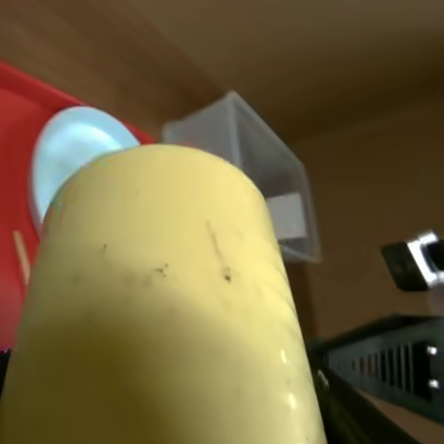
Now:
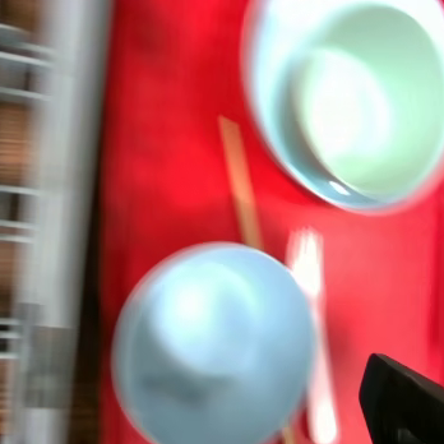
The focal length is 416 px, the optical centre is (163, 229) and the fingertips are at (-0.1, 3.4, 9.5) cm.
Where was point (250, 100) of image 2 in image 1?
[34, 210]
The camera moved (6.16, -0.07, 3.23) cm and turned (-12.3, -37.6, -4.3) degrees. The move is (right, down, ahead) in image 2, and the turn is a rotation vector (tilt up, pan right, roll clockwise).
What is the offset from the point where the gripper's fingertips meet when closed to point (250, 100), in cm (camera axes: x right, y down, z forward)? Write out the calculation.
Match in image 1: (34, 210)
Lens distortion: small
Corrected for the turn = (34, 210) rotated by (12.3, 37.6, 4.3) degrees = (325, 114)
Disparity in x = 325 - 250 = 75 px
Pixels from centre = 325 - 163 = 162 px
Depth = (focal length * move right - pixels from centre * move ahead) / disparity = (416 * 6.16 - 162 * 3.23) / 75 = (2562.56 - 523.26) / 75 = 2039.3 / 75 = 27.2 cm
Right of the camera = (x - centre x) * depth / focal length = (250 - 163) * 27.2 / 416 = 5.7 cm
Down from the camera = (y - centre y) * depth / focal length = (100 - 229) * 27.2 / 416 = -8.4 cm
Offset = (right, down, depth) - fingertips = (5.7, -8.4, 27.2) - (-0.1, 3.4, 9.5) = (5.8, -11.8, 17.7) cm
Is that point where the fingertips would close? no
